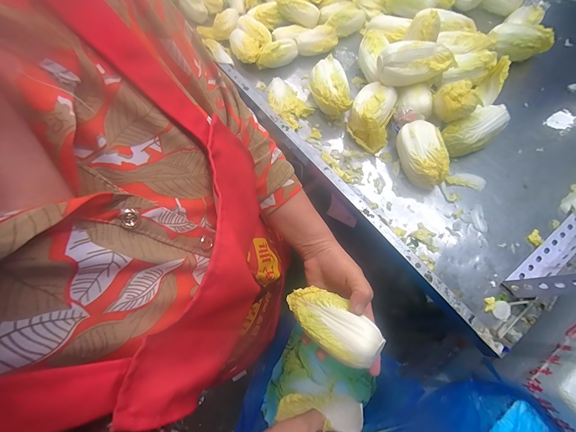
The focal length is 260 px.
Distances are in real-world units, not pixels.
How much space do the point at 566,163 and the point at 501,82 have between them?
0.218 metres

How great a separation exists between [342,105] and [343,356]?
46.6 cm

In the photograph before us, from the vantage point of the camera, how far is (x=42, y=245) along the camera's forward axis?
12.9 centimetres

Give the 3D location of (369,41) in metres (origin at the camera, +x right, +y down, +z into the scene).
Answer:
(0.187, -0.399, 0.600)

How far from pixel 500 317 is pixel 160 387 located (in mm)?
504

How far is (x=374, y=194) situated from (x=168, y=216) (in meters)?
0.424

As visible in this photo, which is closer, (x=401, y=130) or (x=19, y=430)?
(x=19, y=430)

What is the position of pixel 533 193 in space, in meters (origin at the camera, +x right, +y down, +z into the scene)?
(0.490, -0.045, 0.524)

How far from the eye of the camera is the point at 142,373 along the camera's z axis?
0.163 meters

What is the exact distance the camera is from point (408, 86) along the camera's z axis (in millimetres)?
540

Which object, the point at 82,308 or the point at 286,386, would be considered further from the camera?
the point at 286,386

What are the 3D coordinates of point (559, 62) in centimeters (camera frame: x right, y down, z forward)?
(69.1, -39.0, 66.7)

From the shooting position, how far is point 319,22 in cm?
67.9

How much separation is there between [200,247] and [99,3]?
0.163 meters

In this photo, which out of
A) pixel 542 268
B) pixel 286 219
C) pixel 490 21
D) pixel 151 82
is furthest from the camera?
pixel 490 21

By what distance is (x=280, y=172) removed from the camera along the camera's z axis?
1.136 ft

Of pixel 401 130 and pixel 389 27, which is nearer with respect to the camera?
pixel 401 130

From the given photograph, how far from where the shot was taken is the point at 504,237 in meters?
0.482

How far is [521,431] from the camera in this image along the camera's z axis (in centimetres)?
40.5

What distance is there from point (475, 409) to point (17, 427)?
0.611 meters

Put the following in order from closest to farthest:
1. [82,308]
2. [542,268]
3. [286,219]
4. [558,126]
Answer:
[82,308]
[286,219]
[542,268]
[558,126]

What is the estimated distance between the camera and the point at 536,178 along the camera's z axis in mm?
540

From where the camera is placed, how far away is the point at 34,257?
0.125 metres
